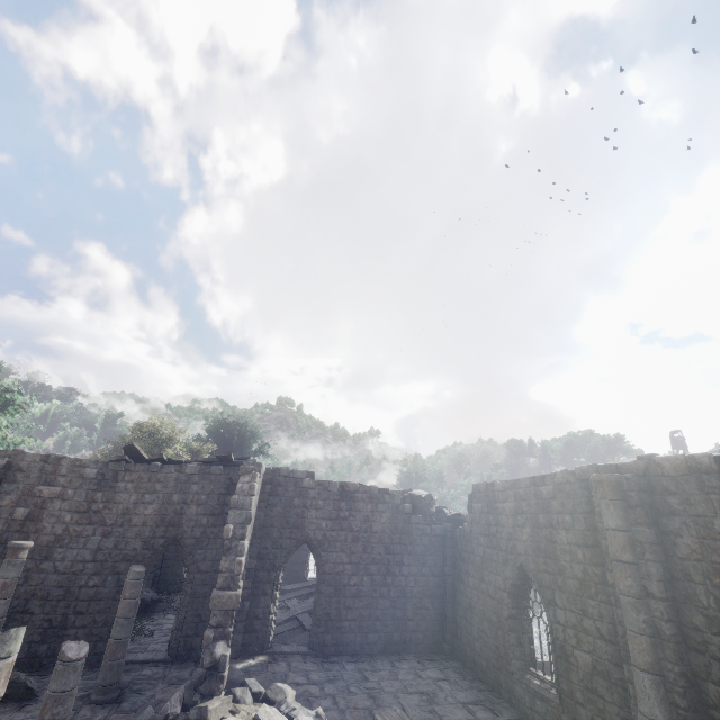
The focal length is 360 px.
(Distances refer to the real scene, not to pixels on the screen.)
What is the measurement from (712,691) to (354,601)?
1165 cm

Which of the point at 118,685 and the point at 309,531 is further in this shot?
the point at 309,531

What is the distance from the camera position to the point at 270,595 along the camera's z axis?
47.8 feet

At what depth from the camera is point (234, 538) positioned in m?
10.8

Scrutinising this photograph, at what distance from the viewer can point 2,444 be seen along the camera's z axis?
91.4 feet

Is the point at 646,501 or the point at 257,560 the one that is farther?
the point at 257,560

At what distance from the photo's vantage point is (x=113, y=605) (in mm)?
13352

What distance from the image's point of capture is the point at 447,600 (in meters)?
15.8

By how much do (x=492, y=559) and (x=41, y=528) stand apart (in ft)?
56.3

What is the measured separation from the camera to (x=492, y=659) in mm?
12797

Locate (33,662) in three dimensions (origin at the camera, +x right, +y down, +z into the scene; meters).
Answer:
(-11.17, 10.32, 12.30)

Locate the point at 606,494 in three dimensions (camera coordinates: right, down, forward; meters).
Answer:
(5.99, 3.26, 8.73)

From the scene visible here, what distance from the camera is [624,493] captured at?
857 centimetres

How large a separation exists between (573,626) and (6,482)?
20.0 m

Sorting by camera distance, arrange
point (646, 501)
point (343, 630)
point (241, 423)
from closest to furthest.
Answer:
1. point (646, 501)
2. point (343, 630)
3. point (241, 423)

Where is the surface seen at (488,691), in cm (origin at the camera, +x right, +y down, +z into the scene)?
(444, 1142, 1241)

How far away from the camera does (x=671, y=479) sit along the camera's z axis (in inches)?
313

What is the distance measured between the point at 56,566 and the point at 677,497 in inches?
770

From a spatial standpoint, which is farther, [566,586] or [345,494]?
[345,494]

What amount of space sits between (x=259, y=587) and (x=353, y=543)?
13.8ft

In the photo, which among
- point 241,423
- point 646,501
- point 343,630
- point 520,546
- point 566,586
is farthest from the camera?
point 241,423

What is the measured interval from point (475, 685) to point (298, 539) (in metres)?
8.21

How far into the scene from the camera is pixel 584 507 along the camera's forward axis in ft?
32.9
